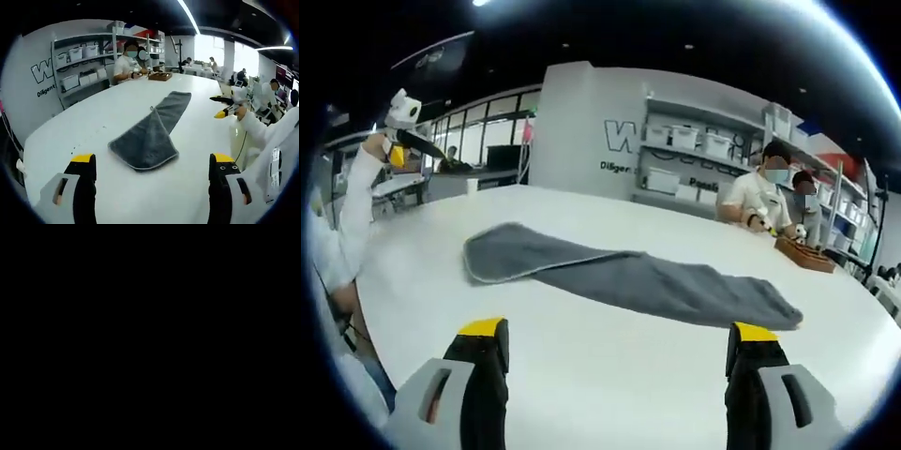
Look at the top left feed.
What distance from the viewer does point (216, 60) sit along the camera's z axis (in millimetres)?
4204

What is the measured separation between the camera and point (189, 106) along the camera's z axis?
63.3 cm

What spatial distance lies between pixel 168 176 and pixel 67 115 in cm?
83.0

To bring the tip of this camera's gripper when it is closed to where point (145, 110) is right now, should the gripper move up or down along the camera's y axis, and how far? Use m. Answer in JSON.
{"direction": "up", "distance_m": 0.063}

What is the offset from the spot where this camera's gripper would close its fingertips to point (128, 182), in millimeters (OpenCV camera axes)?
(-68, 166, 118)

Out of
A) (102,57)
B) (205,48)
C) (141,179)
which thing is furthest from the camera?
(205,48)

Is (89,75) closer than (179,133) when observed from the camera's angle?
No

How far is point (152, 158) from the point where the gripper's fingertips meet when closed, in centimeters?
21.8

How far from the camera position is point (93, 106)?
69.4 centimetres

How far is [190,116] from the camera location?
0.534m

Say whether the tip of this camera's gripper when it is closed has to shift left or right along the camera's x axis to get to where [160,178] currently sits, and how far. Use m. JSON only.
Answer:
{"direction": "right", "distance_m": 0.029}

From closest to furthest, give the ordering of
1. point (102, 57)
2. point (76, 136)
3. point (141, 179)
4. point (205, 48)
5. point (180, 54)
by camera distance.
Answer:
1. point (141, 179)
2. point (76, 136)
3. point (180, 54)
4. point (102, 57)
5. point (205, 48)

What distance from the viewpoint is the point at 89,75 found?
1880mm

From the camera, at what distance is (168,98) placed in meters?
0.707

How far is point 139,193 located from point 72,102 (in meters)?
2.633

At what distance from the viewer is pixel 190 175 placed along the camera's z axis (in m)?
0.252

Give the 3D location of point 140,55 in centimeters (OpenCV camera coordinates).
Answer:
(-21.8, -109.6, 170.1)

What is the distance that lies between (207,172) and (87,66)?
9.816 ft

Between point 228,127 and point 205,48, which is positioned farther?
point 205,48

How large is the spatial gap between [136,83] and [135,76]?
0.262 metres

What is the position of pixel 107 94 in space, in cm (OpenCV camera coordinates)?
(-43.5, -17.3, 90.4)

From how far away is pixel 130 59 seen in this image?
1.366m

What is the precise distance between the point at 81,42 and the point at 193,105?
2883mm

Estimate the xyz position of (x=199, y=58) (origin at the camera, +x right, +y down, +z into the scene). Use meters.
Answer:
(2.872, -3.187, 4.772)

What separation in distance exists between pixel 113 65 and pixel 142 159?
1.621 meters

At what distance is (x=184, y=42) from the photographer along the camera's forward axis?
4771 mm

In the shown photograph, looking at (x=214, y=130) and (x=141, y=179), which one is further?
(x=214, y=130)
